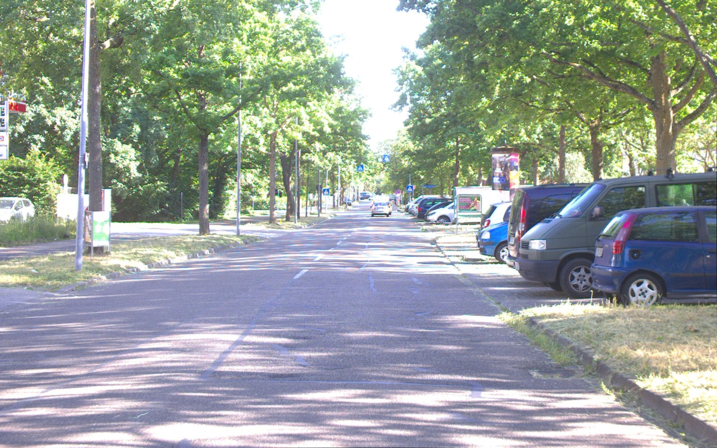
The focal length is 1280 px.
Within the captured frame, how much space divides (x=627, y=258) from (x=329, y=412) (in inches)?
347

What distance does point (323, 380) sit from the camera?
11152mm

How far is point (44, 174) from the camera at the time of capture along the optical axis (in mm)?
61085

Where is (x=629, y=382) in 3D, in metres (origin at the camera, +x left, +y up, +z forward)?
(-2.31, -1.37, 10.80)

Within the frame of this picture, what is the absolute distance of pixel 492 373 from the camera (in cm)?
1192

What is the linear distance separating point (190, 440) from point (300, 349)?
5.52 metres

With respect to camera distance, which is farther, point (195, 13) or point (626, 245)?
point (195, 13)

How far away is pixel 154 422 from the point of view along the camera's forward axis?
28.9ft

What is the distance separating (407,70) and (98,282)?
55369 millimetres

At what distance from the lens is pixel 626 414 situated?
968cm

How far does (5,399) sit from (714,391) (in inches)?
222

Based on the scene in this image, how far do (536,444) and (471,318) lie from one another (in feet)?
29.5

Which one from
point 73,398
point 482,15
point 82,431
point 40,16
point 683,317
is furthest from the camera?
point 482,15

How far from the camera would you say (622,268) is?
1740cm

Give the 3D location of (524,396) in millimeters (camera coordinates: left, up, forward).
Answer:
(-1385, -1448, 10521)

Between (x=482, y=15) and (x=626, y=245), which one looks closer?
(x=626, y=245)

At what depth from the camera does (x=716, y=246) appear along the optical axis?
1730 centimetres

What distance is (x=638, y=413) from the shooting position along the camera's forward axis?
9760 millimetres

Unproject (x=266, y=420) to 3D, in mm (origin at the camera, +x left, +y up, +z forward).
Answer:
(640, -1418, 9097)

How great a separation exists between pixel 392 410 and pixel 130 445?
2.34 meters

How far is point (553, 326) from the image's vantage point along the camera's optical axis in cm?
1527

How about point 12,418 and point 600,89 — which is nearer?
point 12,418

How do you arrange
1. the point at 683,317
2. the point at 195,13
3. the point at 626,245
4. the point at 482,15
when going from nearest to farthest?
the point at 683,317, the point at 626,245, the point at 195,13, the point at 482,15
